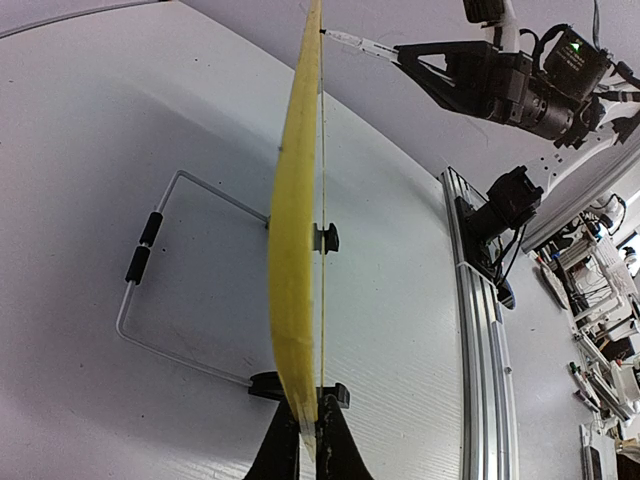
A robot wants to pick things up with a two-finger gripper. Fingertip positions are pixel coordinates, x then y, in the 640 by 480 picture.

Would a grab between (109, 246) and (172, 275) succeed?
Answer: Yes

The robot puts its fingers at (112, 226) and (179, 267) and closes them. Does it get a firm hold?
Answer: Yes

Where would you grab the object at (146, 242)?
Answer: [[125, 239], [164, 254]]

